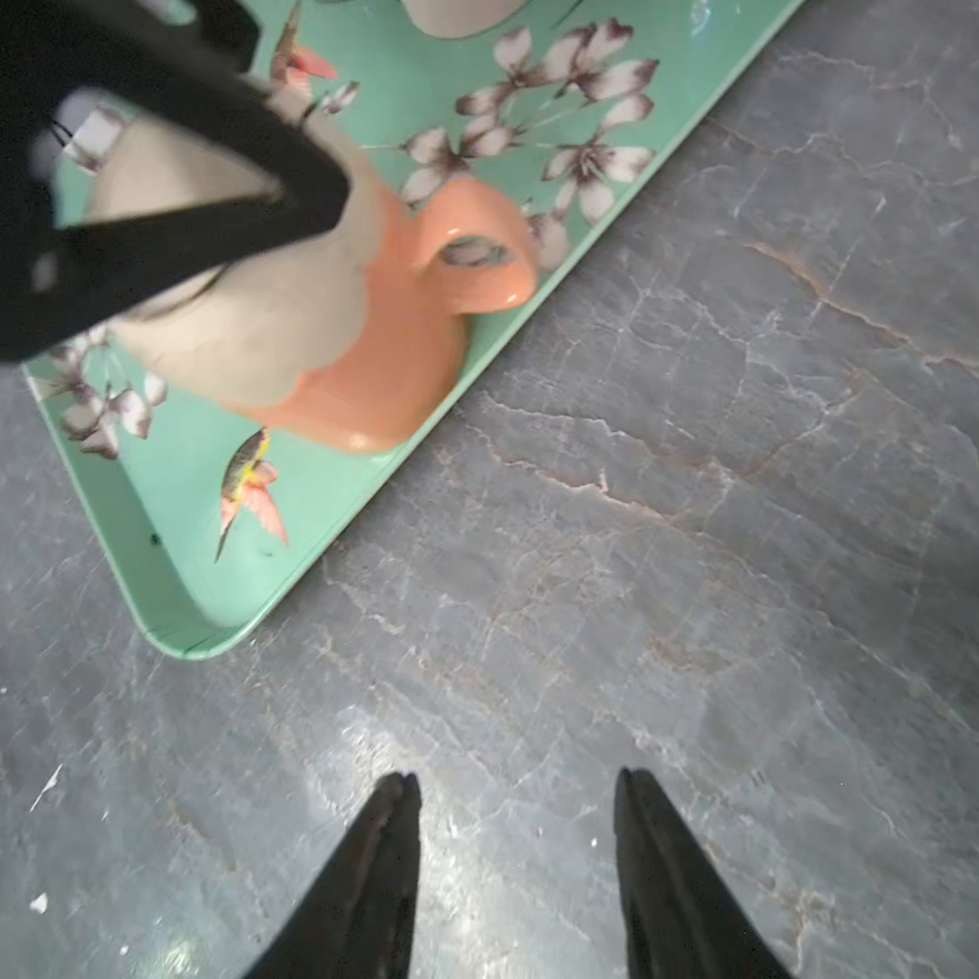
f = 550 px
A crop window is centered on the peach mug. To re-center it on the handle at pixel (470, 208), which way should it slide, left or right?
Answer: Right.
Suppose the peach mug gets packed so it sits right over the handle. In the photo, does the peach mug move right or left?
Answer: Right.
